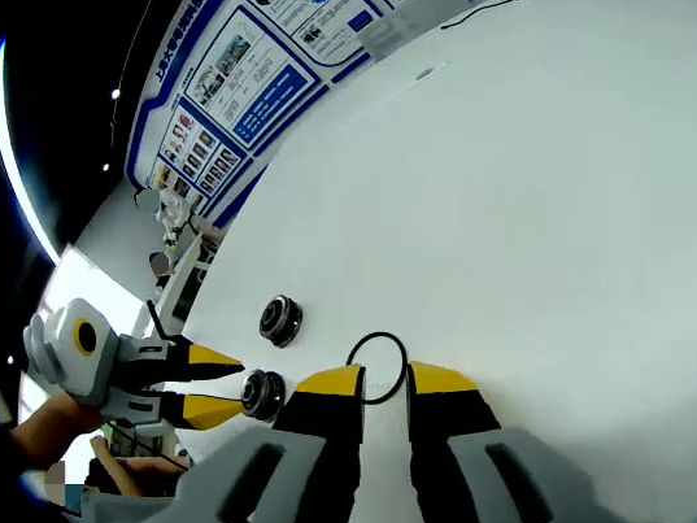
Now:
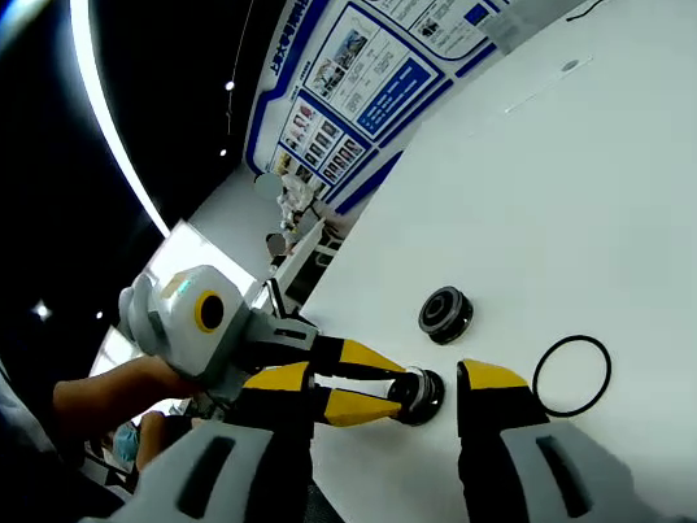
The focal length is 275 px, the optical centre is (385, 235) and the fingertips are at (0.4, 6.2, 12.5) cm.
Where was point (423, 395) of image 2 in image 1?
[265, 393]
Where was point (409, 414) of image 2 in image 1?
[257, 410]
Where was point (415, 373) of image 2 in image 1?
[257, 374]
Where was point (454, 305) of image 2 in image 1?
[283, 311]
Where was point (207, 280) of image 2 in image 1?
[79, 311]
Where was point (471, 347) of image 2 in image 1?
[304, 347]
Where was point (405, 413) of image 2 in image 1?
[254, 409]
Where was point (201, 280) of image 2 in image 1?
[75, 311]
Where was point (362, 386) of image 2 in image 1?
[210, 388]
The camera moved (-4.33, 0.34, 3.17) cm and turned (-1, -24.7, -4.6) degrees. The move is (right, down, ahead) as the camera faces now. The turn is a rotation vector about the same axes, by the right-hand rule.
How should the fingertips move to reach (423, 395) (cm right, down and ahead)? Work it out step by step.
Same point in image 1: (265, 393)
Lens distortion: too large to triangulate
Depth ≈ 15.3 cm
Right of the camera ≈ 2.4 cm
Down from the camera ≈ 10.2 cm
From the fingertips = (right, down, depth) - fingertips = (2.4, 10.2, 15.3) - (0.4, 6.2, 12.5) = (2.0, 4.0, 2.8) cm
Between the fingers? no
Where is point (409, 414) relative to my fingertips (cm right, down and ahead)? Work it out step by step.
Same point in image 1: (257, 410)
Lens distortion: too large to triangulate
Depth ≈ 15.0 cm
Right of the camera ≈ 1.5 cm
Down from the camera ≈ 11.5 cm
From the fingertips = (right, down, depth) - fingertips = (1.5, 11.5, 15.0) - (0.4, 6.2, 12.5) = (1.1, 5.3, 2.5) cm
Between the fingers? no
